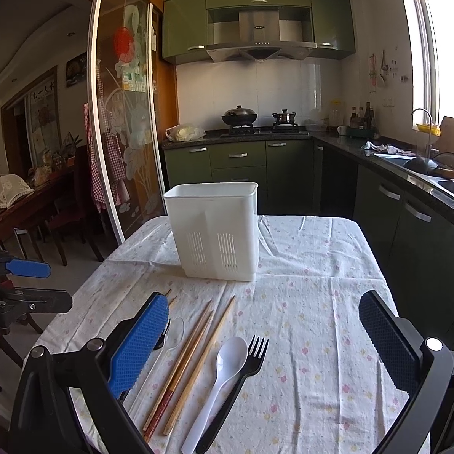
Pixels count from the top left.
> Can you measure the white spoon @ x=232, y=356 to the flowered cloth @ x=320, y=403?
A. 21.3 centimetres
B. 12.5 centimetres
B
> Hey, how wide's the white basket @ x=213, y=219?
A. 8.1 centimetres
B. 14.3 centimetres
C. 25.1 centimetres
B
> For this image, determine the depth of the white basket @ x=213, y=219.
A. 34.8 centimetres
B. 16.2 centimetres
A
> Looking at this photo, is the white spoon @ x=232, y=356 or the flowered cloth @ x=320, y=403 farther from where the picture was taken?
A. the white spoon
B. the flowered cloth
A
